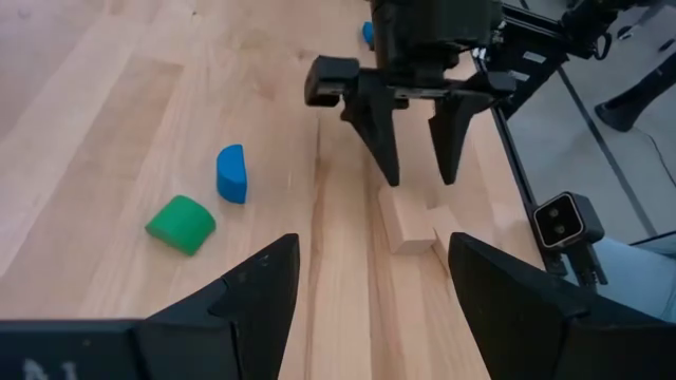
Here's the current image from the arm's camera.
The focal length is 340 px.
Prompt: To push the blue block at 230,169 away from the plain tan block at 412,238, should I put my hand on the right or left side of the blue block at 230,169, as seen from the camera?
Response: right

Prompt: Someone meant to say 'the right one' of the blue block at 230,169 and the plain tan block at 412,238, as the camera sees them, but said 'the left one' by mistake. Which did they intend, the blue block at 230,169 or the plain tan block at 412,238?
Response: the plain tan block

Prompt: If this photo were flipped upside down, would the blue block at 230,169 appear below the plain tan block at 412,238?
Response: yes

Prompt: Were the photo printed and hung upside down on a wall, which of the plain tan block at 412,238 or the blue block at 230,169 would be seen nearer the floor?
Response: the blue block

